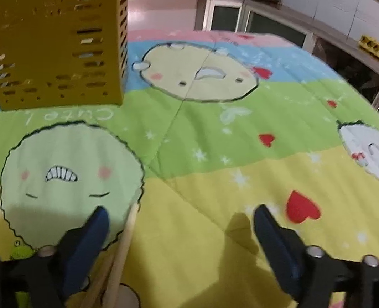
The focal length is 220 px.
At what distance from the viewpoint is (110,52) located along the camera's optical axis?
16.4 centimetres

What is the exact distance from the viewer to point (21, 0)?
0.11 meters

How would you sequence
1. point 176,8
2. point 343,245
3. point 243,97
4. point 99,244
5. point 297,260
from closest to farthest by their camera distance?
point 297,260 → point 99,244 → point 343,245 → point 243,97 → point 176,8

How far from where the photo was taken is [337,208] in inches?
5.22

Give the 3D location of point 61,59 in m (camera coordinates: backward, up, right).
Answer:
(-0.157, 0.084, -0.112)

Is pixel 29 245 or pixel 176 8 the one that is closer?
pixel 29 245

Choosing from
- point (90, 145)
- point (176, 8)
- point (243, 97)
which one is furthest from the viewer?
point (176, 8)

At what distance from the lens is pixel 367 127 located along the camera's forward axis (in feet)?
0.66

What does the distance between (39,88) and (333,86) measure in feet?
1.21

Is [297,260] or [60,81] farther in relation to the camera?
[60,81]

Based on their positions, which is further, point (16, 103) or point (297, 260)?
point (16, 103)

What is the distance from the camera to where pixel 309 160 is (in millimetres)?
162

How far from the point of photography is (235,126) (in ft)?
0.60

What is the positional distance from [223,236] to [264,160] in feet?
0.22

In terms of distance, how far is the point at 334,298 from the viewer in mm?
92

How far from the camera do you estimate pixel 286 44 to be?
35.6 cm

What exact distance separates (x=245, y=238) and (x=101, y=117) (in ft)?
0.49

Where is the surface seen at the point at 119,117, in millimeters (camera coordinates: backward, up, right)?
(-184, 32, -61)

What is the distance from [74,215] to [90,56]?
0.13 m

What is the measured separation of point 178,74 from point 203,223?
0.17 m

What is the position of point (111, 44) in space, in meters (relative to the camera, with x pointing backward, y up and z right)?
(-0.159, 0.091, -0.064)

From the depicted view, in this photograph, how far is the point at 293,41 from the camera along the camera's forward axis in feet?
3.54

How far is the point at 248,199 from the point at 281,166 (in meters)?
0.04
